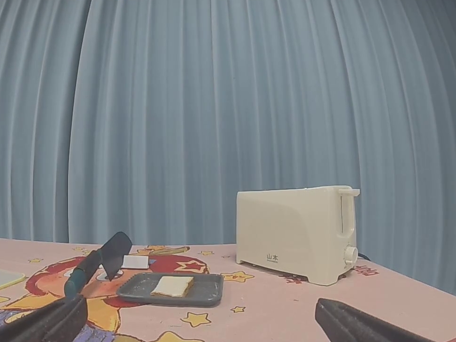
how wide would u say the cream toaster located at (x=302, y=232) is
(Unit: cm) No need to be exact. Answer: 15 centimetres wide.
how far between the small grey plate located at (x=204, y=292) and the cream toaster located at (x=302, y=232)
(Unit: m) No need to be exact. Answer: Straight line: 0.19 metres.
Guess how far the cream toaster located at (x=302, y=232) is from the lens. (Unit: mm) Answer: Somewhere near 388 millimetres.
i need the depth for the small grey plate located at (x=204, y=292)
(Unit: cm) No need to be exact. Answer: Depth: 34 centimetres.
